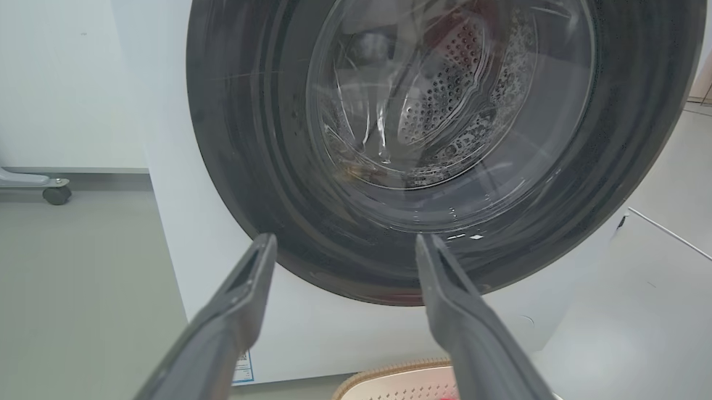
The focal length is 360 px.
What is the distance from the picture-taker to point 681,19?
334mm

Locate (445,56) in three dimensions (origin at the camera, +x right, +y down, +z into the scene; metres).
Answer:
(0.092, -0.146, 0.377)

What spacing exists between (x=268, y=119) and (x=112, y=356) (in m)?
0.528

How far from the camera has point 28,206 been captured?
0.914 m

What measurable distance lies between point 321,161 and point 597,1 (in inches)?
11.61

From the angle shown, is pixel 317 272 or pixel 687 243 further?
pixel 687 243

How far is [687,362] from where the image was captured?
71.6 cm

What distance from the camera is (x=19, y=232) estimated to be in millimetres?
810

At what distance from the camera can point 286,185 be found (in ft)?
1.174

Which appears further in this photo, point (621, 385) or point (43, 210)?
point (43, 210)

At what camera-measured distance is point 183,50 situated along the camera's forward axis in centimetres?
29.8

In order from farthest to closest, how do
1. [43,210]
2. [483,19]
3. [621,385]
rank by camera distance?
[43,210] → [621,385] → [483,19]

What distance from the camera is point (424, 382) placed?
18.40 inches

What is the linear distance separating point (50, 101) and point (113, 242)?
1.393 feet

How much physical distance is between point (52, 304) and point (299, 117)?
67.1cm

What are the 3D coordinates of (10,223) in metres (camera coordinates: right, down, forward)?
(-0.883, 0.056, 0.836)

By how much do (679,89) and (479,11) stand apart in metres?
0.227

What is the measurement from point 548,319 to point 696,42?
424mm

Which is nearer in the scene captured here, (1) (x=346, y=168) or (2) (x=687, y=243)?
(1) (x=346, y=168)

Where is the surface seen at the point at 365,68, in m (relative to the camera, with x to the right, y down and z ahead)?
(0.010, -0.127, 0.356)

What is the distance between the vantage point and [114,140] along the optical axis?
3.174ft

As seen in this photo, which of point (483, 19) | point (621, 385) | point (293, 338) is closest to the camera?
point (483, 19)

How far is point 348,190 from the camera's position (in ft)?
1.297
